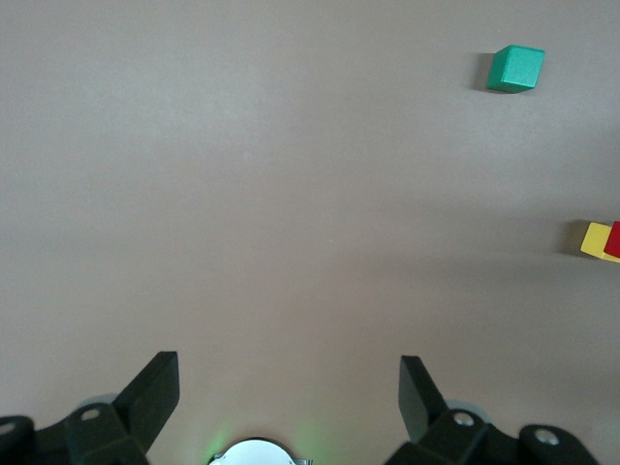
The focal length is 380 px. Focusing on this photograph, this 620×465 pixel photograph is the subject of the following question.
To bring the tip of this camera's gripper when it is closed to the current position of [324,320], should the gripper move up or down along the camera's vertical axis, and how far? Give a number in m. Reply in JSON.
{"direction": "down", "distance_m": 0.082}

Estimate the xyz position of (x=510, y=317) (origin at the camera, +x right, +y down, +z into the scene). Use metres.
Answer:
(0.338, 0.138, 0.639)

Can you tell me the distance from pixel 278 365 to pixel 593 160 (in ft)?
2.02

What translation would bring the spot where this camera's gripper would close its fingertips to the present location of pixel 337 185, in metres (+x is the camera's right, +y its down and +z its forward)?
(0.050, -0.144, 0.435)

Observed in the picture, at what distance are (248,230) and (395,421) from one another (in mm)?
443

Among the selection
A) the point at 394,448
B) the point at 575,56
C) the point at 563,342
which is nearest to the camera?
the point at 575,56

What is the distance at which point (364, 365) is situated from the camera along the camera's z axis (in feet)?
2.19

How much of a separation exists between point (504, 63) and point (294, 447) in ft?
2.40

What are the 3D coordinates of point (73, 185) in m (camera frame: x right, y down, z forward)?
(-0.393, -0.084, 0.612)

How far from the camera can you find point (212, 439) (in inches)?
27.99

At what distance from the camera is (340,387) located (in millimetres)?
677

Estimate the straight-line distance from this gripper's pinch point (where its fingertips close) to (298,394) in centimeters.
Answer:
56.6

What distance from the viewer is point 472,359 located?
658 millimetres

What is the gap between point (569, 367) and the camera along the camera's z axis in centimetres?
65.6

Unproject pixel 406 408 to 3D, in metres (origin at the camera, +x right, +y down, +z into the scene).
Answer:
(0.034, 0.063, 0.137)

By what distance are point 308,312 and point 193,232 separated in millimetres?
237

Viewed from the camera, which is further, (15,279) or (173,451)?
(173,451)

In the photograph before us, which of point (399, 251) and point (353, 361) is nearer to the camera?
point (399, 251)

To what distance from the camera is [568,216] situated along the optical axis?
0.60 meters

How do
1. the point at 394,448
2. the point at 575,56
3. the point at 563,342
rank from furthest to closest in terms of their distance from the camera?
the point at 394,448 > the point at 563,342 > the point at 575,56

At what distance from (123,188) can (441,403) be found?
619mm

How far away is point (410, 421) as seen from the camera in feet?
0.43

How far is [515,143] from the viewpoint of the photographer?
0.58 meters

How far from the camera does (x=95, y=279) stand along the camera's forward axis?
64.6 cm

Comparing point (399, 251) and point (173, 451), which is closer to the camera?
point (399, 251)

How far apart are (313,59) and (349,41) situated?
0.192 ft

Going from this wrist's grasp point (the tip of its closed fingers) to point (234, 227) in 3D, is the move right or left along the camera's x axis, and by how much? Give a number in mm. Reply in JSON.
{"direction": "left", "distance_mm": 118}
